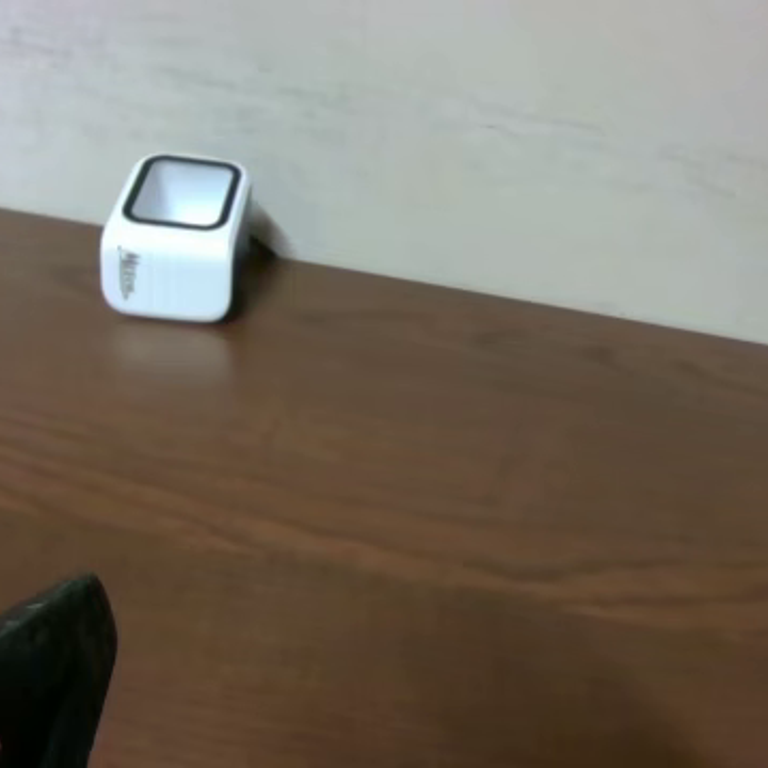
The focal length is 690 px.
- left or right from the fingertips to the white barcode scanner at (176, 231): left
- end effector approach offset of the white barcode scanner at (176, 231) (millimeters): 385
